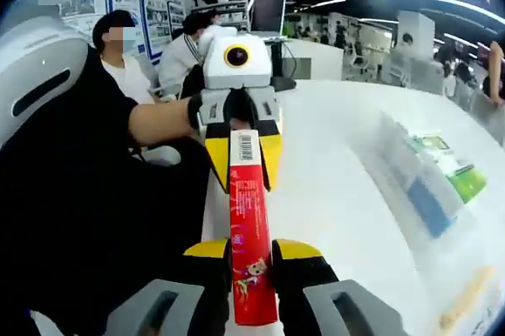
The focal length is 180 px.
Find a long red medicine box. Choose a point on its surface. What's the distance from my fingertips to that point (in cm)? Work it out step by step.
Where the fingertips would meet: pixel (267, 232), depth ≈ 12.8 cm
Long red medicine box: pixel (251, 250), depth ≈ 10.0 cm
Ahead = object depth − fingertip depth = 10.0 − 12.8 = -2.8 cm
Right of the fingertips ≈ -1.2 cm
Down from the fingertips ≈ -0.1 cm
Straight-line distance = √(ahead² + right² + down²) = √((-2.8)² + (-1.2)² + (-0.1)²) = 3.0 cm
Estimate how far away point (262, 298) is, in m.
0.081
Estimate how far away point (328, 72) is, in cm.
180.5
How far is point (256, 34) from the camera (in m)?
0.703
